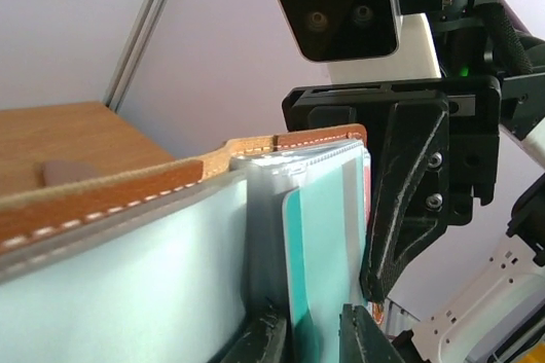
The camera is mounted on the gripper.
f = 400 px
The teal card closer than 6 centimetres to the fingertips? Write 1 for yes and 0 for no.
1

